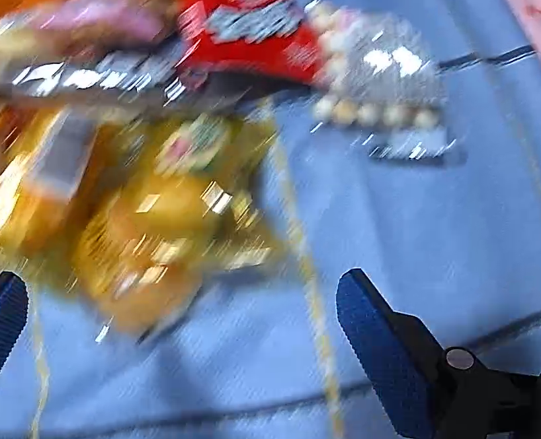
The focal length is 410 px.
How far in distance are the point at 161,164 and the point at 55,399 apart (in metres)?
0.148

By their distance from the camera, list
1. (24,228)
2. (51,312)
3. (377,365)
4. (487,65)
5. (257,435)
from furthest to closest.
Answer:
(487,65) > (51,312) > (257,435) > (24,228) > (377,365)

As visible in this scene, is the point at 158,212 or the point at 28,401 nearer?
the point at 158,212

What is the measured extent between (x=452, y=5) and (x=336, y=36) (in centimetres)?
12.6

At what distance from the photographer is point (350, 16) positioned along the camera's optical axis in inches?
8.08

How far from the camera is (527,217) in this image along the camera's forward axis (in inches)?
8.16

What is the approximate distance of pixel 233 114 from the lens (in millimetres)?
197

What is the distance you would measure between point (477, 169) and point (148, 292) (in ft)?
0.624

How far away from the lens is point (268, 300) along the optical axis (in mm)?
203

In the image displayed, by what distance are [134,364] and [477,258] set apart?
0.621 ft

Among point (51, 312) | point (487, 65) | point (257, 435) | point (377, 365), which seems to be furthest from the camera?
point (487, 65)

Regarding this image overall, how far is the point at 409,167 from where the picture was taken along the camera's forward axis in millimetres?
219

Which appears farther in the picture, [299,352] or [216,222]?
[299,352]

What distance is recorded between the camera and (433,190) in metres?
0.215

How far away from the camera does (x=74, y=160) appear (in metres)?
0.165

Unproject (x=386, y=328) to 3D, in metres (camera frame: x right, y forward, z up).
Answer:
(0.028, 0.091, -0.026)

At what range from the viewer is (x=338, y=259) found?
8.16 inches

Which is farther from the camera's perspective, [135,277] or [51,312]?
[51,312]

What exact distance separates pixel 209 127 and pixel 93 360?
5.42 inches

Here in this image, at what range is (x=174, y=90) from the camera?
0.608 ft

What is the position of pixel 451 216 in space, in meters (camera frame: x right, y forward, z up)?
(0.101, 0.211, -0.001)

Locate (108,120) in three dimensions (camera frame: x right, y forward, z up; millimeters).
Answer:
(-77, 181, 47)

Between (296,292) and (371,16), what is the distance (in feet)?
0.496
